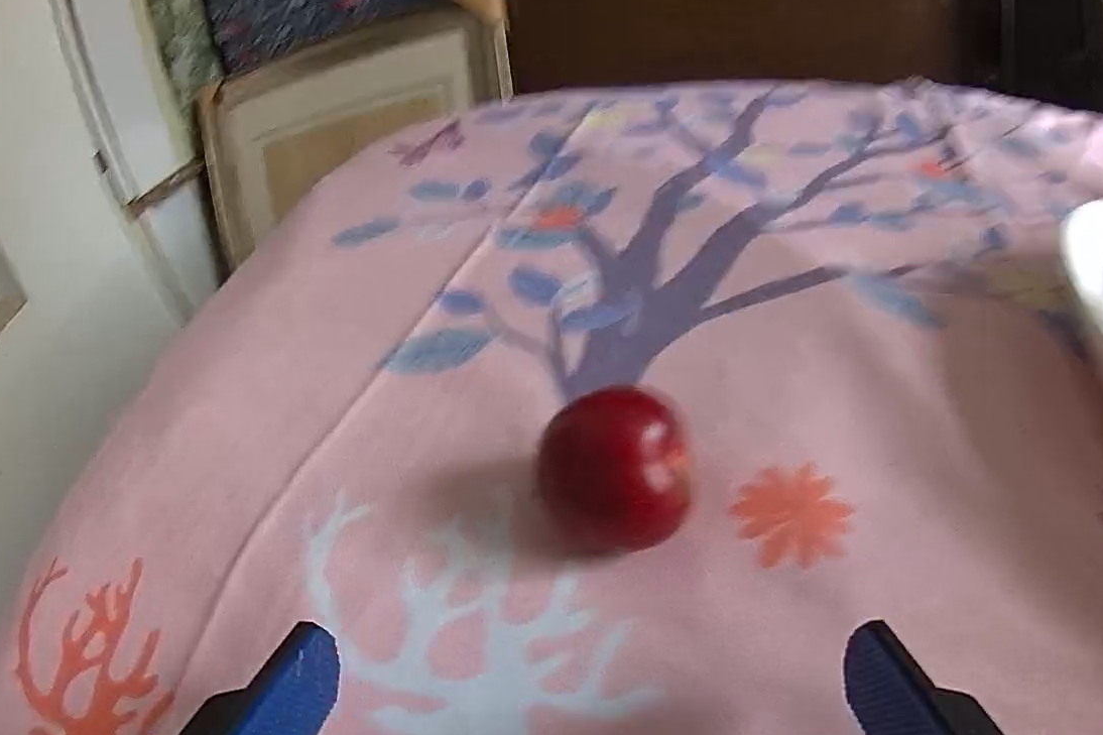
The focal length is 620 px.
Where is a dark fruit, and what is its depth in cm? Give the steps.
Location: (612, 459)
Edges: (610, 387), (616, 549)
Apparent size = √((616 − 610)² + (549 − 387)²) = 162 px
True size ≈ 3.9 cm
Distance = focal length × true size / apparent size = 620 × 3.9 / 162 = 14.9 cm
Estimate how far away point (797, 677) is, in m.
0.129
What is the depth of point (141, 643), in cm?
14.9
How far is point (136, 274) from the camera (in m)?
0.937
